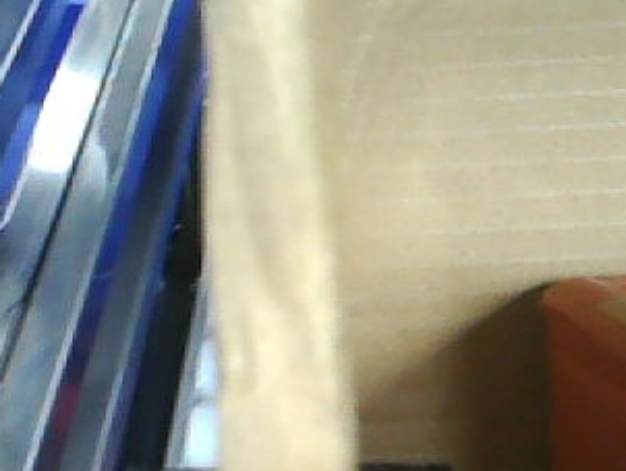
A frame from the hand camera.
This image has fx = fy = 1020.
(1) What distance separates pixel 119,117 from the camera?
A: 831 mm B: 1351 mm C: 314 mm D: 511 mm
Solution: D
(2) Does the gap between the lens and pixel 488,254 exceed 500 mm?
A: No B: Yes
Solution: A
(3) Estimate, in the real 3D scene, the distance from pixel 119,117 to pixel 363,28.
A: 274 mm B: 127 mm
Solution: A
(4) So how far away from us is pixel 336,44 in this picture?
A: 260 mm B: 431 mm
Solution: A
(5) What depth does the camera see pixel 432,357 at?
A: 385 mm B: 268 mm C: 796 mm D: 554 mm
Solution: B
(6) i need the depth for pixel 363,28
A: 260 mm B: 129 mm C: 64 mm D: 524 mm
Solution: A
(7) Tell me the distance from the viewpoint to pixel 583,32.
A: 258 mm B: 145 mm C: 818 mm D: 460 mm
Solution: A
